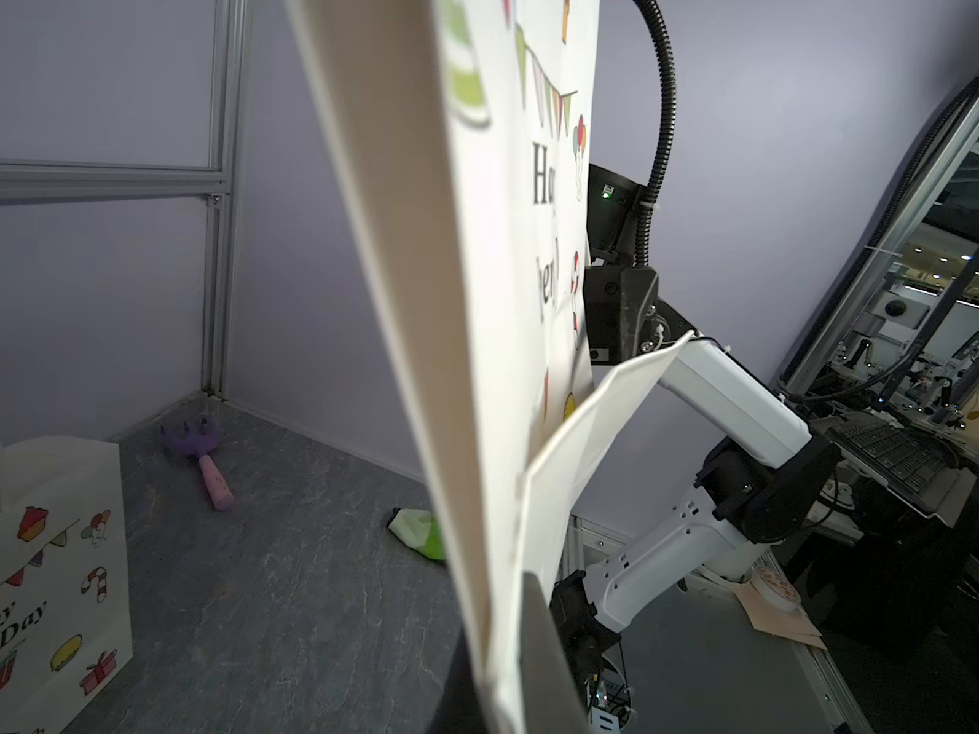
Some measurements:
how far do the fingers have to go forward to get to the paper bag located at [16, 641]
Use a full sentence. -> The paper bag located at [16, 641] lies ahead of the gripper tips, along the gripper axis, by 12.8 centimetres.
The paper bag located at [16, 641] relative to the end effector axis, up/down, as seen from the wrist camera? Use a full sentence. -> In the wrist view, the vertical jog that puts the tool tip in line with the paper bag located at [16, 641] is 22.8 centimetres down.
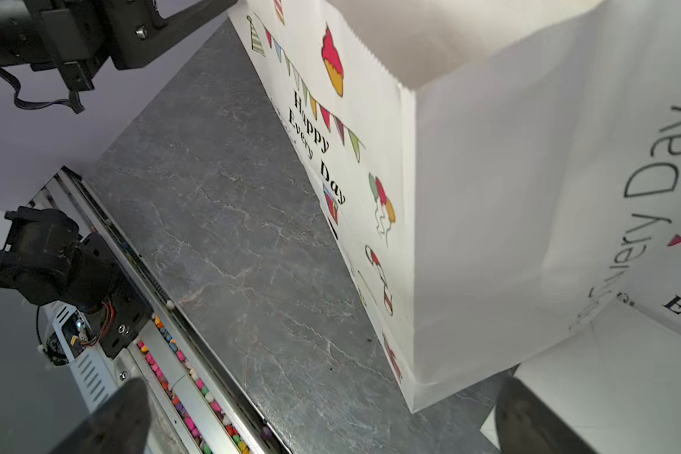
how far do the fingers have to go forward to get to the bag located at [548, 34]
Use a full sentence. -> The bag located at [548, 34] lies ahead of the gripper tips, along the gripper axis, by 2.8 centimetres.
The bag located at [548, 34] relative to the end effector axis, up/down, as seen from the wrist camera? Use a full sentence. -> In the wrist view, the vertical jog that puts the tool tip in line with the bag located at [548, 34] is 7.6 centimetres up.
